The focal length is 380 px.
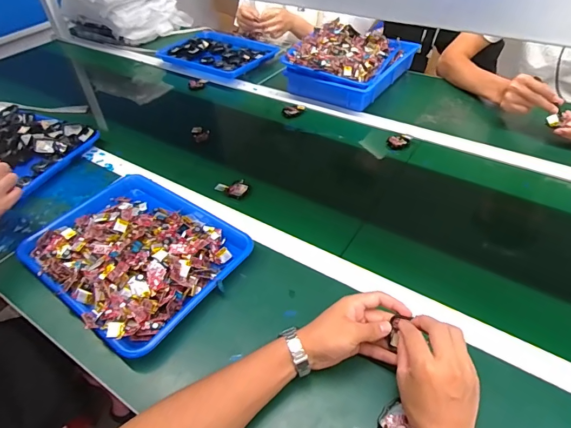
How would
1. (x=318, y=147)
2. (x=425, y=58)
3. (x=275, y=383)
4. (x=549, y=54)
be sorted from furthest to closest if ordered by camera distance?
(x=318, y=147), (x=425, y=58), (x=549, y=54), (x=275, y=383)

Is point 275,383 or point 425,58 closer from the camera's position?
point 275,383

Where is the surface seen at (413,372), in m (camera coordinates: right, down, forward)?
(0.130, 0.161, 0.381)

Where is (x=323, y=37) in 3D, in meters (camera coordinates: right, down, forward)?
(0.103, -0.480, 1.022)

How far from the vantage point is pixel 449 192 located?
1263 millimetres

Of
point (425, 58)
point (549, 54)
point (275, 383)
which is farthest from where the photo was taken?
point (425, 58)

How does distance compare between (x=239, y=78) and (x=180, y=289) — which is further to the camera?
(x=239, y=78)

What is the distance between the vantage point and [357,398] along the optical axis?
45.6 centimetres

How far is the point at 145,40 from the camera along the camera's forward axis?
1.283 meters

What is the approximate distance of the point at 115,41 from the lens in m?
1.239

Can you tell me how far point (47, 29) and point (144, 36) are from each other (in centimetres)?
78.0

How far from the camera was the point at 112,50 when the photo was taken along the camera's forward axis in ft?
4.250

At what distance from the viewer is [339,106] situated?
937mm

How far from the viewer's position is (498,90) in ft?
2.814

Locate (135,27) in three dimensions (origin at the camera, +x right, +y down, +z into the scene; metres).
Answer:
(-0.487, -0.609, 1.228)

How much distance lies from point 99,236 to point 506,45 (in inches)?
56.96

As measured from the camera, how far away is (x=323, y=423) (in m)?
0.434

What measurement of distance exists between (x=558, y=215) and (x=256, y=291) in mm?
957

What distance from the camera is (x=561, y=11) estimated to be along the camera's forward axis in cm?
27.8

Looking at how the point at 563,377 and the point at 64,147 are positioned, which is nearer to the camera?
the point at 563,377

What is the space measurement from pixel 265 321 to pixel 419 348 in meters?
0.214

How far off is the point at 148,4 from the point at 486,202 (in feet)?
4.118

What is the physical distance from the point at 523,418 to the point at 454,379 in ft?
0.518
